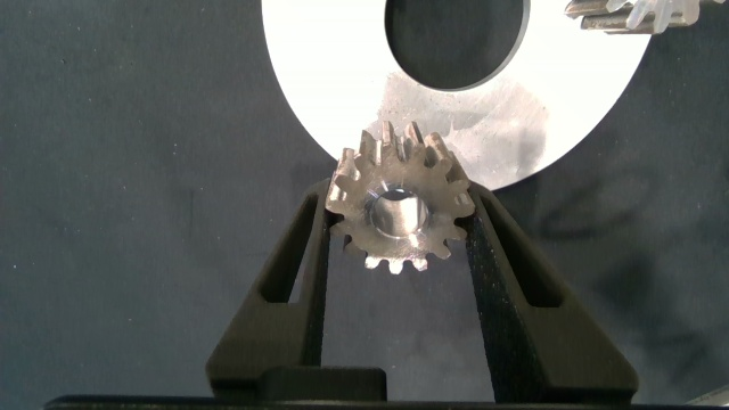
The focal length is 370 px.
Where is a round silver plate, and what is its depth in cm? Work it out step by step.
Position in the image: (513, 121)
Edges: (285, 94), (620, 94)
Size in the image = 620 - 285 = 335 px
True size ~ 13.2 cm
Depth = focal length * true size / size in the image = 370 * 13.2 / 335 = 14.6 cm
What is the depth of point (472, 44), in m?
0.141
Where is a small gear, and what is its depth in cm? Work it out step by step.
Position in the image: (395, 222)
Edges: (350, 148), (446, 244)
Size in the image = sqrt((446 - 350)**2 + (244 - 148)**2) = 136 px
True size ~ 4.1 cm
Depth = focal length * true size / size in the image = 370 * 4.1 / 136 = 11.2 cm
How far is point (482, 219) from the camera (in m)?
0.099
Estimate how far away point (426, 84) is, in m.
0.147
